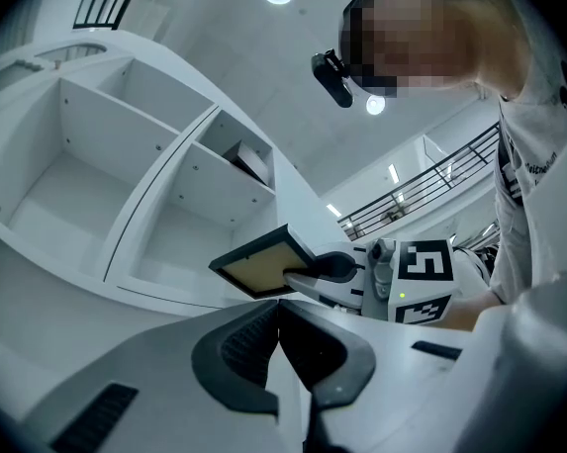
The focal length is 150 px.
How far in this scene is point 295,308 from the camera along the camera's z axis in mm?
90

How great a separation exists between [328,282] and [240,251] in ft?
0.373

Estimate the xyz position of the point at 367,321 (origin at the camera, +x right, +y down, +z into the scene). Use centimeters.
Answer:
(4.3, 4.8, 6.3)

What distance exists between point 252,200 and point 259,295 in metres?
0.276

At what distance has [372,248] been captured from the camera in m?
0.177

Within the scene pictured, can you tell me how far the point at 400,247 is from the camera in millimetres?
150

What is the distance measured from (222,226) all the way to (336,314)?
0.505 meters

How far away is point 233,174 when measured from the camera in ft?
1.156

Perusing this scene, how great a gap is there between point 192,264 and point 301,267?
1.142 feet

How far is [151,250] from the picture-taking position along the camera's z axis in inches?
12.09

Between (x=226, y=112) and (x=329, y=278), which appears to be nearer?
(x=329, y=278)

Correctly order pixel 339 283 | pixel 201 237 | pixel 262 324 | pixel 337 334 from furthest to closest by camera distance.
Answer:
pixel 201 237, pixel 339 283, pixel 262 324, pixel 337 334

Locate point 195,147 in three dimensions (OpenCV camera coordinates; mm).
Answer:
(-193, -175, 279)

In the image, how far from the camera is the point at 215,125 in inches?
18.75

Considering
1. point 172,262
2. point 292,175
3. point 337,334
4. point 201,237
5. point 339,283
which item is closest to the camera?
point 337,334

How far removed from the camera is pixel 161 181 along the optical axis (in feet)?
0.625

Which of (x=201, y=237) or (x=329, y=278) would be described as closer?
(x=329, y=278)

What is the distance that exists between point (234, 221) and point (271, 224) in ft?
0.600

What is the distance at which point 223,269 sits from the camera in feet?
0.711

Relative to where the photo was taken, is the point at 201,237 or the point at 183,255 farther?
the point at 201,237

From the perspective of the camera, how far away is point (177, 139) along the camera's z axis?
24.2cm

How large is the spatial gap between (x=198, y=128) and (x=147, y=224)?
10.28 inches

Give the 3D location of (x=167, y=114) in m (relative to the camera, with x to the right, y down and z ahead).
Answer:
(-0.436, -0.433, 0.401)
